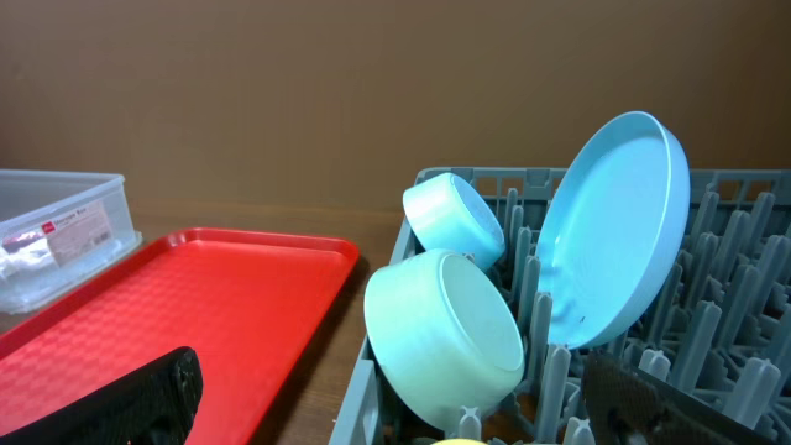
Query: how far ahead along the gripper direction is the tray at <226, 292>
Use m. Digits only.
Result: 0.311
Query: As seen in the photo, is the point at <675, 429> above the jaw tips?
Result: no
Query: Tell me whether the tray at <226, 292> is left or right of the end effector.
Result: left
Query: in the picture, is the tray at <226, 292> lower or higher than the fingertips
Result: higher
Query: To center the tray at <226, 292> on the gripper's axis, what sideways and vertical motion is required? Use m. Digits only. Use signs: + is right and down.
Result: (-0.191, 0.194)
